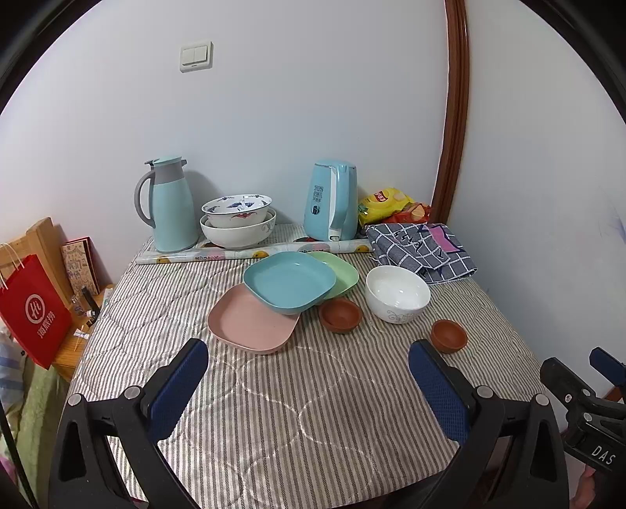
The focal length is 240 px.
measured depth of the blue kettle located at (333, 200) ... 54.9 centimetres.
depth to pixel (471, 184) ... 61.4 centimetres.
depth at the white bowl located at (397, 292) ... 44.6 centimetres.
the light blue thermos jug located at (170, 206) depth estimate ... 49.9 centimetres.
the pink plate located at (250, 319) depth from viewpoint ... 39.5 centimetres.
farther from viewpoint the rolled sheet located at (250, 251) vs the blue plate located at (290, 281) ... The rolled sheet.
